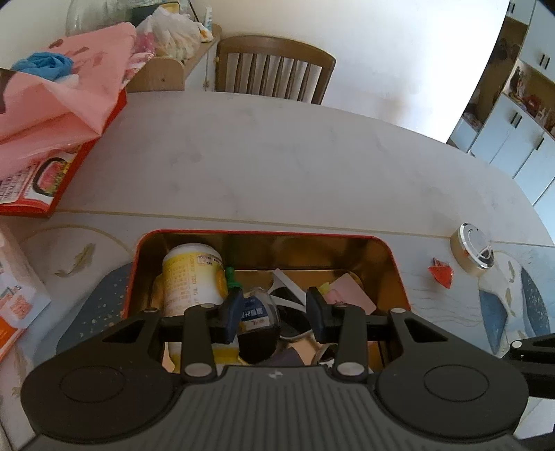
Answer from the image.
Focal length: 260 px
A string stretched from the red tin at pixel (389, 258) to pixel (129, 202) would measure 0.259 m.
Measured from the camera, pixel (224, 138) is 0.346 m away.
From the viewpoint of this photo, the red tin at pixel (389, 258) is 0.185 m away.
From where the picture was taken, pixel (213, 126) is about 0.361 m away.
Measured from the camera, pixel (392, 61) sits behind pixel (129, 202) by 0.646 m.
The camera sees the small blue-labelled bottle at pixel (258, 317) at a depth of 0.171 m.
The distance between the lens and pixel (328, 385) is 0.053 m.
